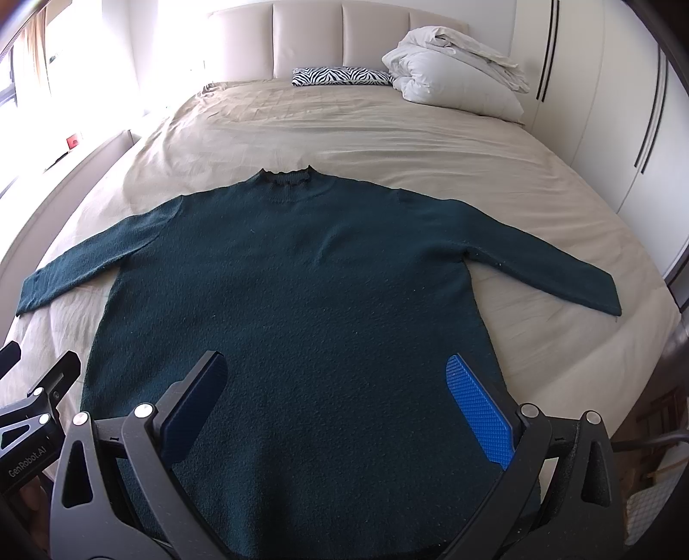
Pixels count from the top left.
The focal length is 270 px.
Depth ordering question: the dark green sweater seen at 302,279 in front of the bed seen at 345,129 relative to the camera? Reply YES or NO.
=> YES
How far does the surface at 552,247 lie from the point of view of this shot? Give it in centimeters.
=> That's 33.9 centimeters.
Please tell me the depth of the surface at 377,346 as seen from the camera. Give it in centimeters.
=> It's about 23.3 centimeters away.
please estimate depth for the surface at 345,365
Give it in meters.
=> The camera is 0.218 meters from the surface at 345,365.
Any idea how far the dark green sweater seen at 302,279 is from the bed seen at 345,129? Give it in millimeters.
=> Roughly 519 millimeters.
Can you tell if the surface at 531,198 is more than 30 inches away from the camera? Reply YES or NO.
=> NO
